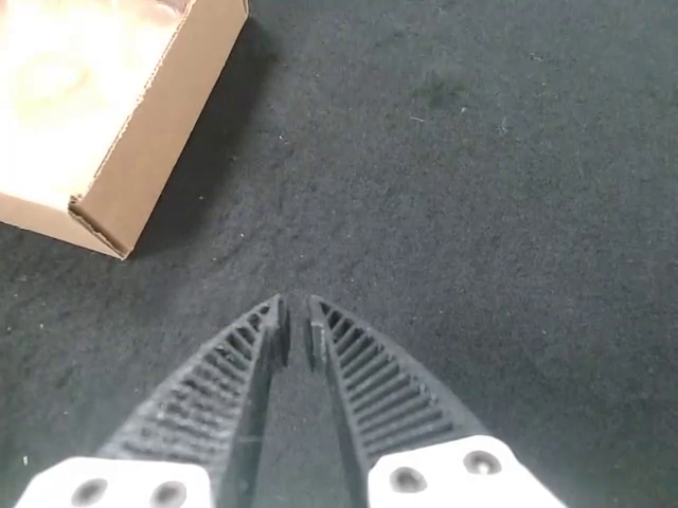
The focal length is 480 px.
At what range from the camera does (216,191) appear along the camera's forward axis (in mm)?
230

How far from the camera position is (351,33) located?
0.265 metres

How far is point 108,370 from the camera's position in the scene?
0.199 meters

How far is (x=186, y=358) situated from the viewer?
7.88 inches

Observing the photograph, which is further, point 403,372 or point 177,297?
point 177,297

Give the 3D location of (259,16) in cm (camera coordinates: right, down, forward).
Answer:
(-4.1, -13.1, 27.1)

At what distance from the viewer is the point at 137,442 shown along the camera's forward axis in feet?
0.284

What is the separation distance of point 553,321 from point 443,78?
0.438 feet

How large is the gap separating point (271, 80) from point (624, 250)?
0.619 ft

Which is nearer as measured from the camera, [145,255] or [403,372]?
[403,372]

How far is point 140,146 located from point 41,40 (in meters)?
0.108

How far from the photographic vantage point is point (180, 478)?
76 mm

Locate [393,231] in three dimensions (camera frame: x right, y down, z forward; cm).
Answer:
(2.8, -0.8, 22.0)

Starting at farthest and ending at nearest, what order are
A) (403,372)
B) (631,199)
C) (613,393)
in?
(631,199) → (613,393) → (403,372)

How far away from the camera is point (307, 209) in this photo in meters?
0.225

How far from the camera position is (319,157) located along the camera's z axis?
235mm

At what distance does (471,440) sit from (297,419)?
0.118 meters

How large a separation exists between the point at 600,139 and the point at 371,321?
14.6 centimetres

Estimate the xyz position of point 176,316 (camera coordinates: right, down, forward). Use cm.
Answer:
(-6.7, 2.9, 20.7)

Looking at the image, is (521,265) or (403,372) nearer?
(403,372)

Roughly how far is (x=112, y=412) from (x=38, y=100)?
0.504ft

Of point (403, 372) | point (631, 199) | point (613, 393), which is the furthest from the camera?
point (631, 199)

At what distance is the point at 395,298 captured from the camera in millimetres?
208
